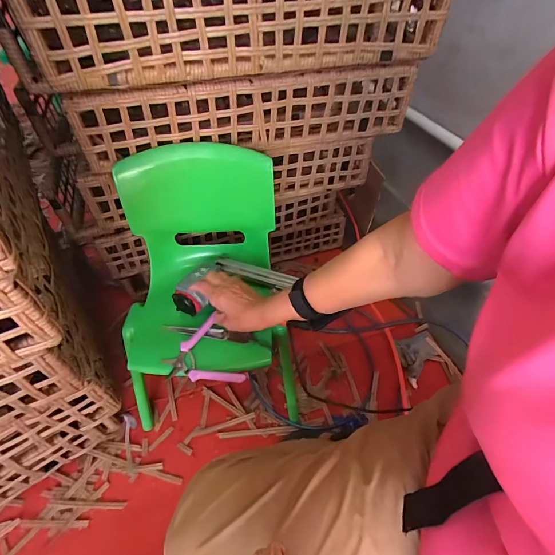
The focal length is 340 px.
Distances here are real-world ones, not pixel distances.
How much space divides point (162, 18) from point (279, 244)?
660 millimetres

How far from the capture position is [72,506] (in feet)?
2.258

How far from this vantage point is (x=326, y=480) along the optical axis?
34.4 cm

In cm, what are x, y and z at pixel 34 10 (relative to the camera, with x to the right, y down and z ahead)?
(-29.8, -32.8, 41.5)

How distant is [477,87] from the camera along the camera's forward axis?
0.974 meters

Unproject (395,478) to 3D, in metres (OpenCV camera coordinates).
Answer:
(0.115, 0.196, 0.330)

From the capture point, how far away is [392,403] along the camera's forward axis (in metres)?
0.801

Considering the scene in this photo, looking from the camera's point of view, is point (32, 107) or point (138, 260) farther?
point (138, 260)

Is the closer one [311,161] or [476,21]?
[311,161]

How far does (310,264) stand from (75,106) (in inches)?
29.50

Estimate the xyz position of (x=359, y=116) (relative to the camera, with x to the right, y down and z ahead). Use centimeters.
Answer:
(16.6, -32.9, 69.0)

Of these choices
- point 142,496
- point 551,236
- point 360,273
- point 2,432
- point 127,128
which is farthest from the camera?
point 142,496

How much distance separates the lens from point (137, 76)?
0.497 metres

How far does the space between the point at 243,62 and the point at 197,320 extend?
0.472m

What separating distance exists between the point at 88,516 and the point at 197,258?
56.4cm

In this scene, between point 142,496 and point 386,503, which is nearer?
point 386,503

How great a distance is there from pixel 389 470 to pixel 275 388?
0.510 meters

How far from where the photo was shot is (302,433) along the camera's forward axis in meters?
0.769

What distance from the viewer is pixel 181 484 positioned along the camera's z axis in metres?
0.716

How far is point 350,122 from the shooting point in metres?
0.693

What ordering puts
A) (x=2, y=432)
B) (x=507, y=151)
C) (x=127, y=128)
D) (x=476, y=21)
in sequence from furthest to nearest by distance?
(x=476, y=21) > (x=127, y=128) > (x=2, y=432) > (x=507, y=151)

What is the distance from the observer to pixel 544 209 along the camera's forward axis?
0.188 metres

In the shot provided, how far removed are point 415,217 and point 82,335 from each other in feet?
1.901
